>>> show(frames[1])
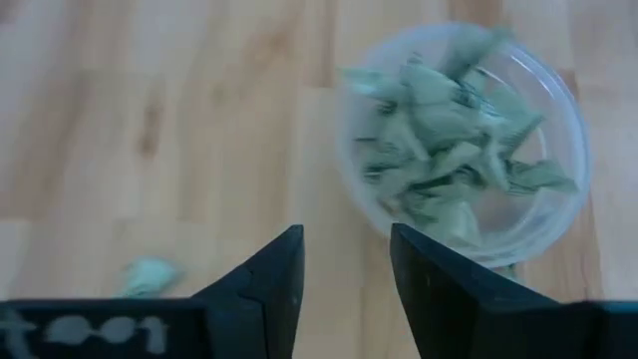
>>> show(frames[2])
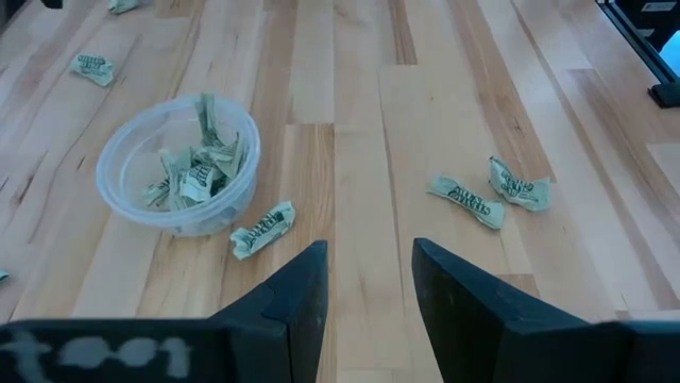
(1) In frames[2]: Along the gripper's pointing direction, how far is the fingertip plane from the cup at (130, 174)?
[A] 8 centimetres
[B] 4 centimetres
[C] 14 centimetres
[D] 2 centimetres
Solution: C
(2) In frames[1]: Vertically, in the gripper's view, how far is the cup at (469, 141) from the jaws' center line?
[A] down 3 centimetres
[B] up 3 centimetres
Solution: B
